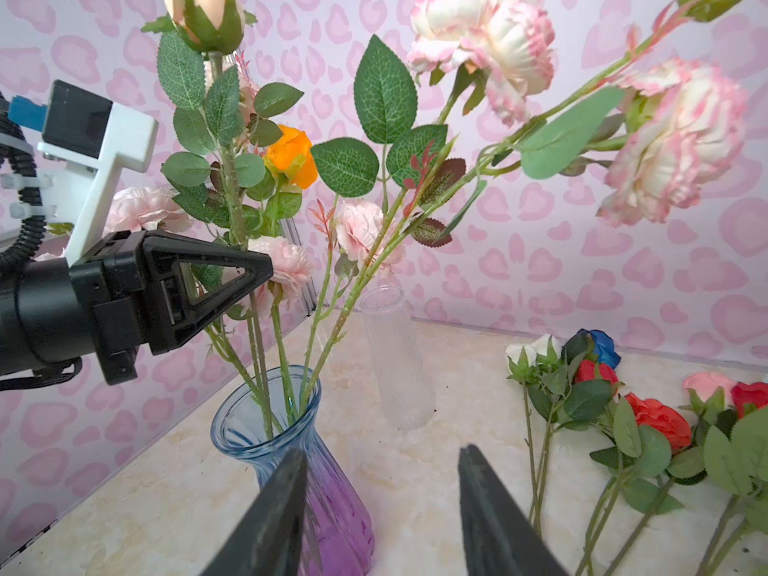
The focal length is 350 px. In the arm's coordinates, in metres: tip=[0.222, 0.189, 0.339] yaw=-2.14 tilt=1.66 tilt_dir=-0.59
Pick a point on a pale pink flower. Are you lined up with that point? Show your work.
Pale pink flower: at (683, 147)
Going straight down, the gripper lands: below the picture
Error right in the picture ≈ 0.143 m
Error up in the picture ≈ 0.082 m
Picture right, in the arm's axes = (cos(yaw), sin(yaw)) = (cos(-2.14), sin(-2.14)) = (-0.539, -0.842)
Picture up, in the arm's axes = (-sin(yaw), cos(yaw)) = (0.842, -0.539)
Move = error right × picture right + error up × picture up = 0.143 × (-0.539, -0.842) + 0.082 × (0.842, -0.539) = (-0.008, -0.165) m
Target = tip + move = (0.222, 0.189) + (-0.008, -0.165) = (0.214, 0.024) m
Distance to move = √((-0.008)² + (-0.165)²) = 0.165 m
Lined up (within 0.02 m)? 0.165 ≥ 0.02, so no
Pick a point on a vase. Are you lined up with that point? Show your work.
Vase: at (339, 540)
Going straight down, the gripper lands: below the picture
Error right in the picture ≈ -0.105 m
Error up in the picture ≈ 0.158 m
Picture right, in the arm's axes = (cos(yaw), sin(yaw)) = (cos(-2.14), sin(-2.14)) = (-0.539, -0.842)
Picture up, in the arm's axes = (-sin(yaw), cos(yaw)) = (0.842, -0.539)
Move = error right × picture right + error up × picture up = -0.105 × (-0.539, -0.842) + 0.158 × (0.842, -0.539) = (0.190, 0.003) m
Target = tip + move = (0.222, 0.189) + (0.190, 0.003) = (0.412, 0.192) m
Distance to move = √(0.190² + 0.003²) = 0.190 m
Lined up (within 0.02 m)? 0.190 ≥ 0.02, so no
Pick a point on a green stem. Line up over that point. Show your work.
Green stem: at (666, 489)
Going straight down, the gripper lands: below the picture
Error right in the picture ≈ 0.238 m
Error up in the picture ≈ 0.192 m
Picture right, in the arm's axes = (cos(yaw), sin(yaw)) = (cos(-2.14), sin(-2.14)) = (-0.539, -0.842)
Picture up, in the arm's axes = (-sin(yaw), cos(yaw)) = (0.842, -0.539)
Move = error right × picture right + error up × picture up = 0.238 × (-0.539, -0.842) + 0.192 × (0.842, -0.539) = (0.033, -0.304) m
Target = tip + move = (0.222, 0.189) + (0.033, -0.304) = (0.255, -0.115) m
Distance to move = √(0.033² + (-0.304)²) = 0.306 m
Lined up to begin with (within 0.02 m)? 0.306 ≥ 0.02, so no
